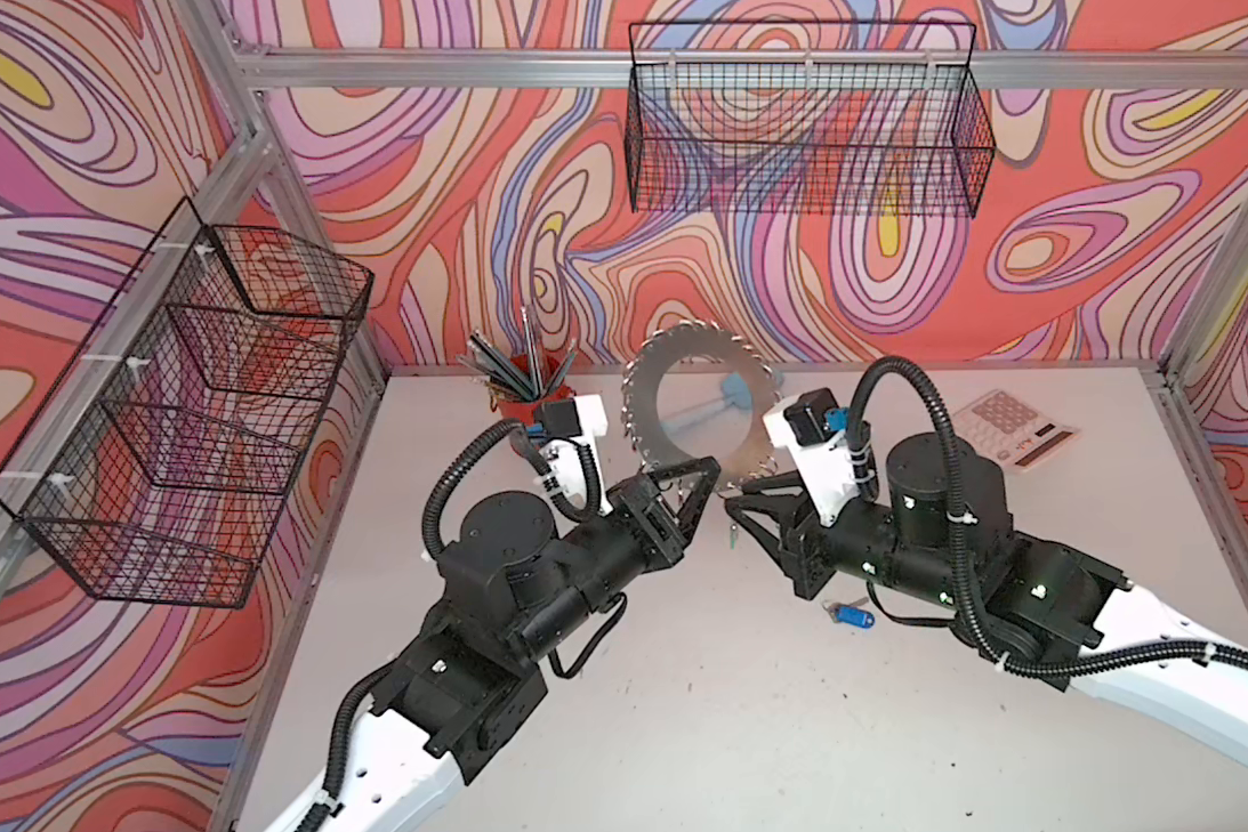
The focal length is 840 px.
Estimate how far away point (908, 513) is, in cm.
52.9
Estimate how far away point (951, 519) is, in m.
0.50
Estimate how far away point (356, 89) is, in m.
0.96
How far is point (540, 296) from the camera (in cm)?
118.7
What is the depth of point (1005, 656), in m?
0.51
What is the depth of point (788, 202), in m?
1.10
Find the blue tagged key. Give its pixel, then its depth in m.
(840, 613), 0.979 m
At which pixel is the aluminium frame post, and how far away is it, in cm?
(247, 71), 90.9 cm
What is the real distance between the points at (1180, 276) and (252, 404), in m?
1.21
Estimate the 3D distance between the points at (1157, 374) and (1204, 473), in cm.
18.5
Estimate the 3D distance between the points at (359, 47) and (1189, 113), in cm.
96.2
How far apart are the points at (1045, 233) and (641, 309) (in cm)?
56.7
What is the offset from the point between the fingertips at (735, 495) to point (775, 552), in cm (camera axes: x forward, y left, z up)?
-3.8, -3.1, -4.2
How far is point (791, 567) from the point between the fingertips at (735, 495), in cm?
8.8
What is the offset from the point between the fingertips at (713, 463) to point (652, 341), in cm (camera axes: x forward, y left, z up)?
-0.6, 4.8, 9.8
